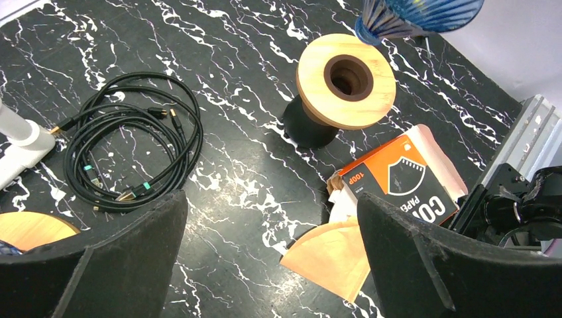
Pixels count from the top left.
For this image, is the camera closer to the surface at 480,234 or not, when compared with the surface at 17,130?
No.
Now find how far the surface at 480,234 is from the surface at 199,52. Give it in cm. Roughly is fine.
54 cm.
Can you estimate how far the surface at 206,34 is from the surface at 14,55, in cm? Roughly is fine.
27 cm.
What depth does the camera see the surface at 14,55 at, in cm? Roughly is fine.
41 cm.
